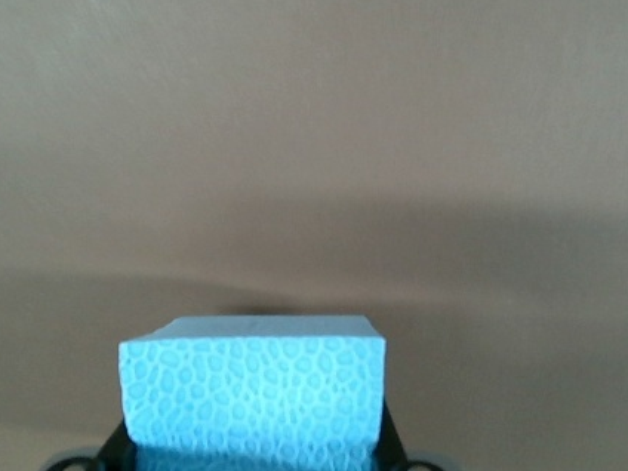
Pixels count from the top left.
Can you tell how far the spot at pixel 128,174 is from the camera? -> 8.2 inches
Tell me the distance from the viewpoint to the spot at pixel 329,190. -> 8.4 inches
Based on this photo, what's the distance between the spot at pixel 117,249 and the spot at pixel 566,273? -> 6.8 inches
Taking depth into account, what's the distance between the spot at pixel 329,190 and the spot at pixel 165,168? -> 2.4 inches
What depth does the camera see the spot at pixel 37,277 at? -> 8.5 inches
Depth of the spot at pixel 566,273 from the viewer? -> 8.8 inches
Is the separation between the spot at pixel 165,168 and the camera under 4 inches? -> No
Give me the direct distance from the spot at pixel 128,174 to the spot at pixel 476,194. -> 5.1 inches
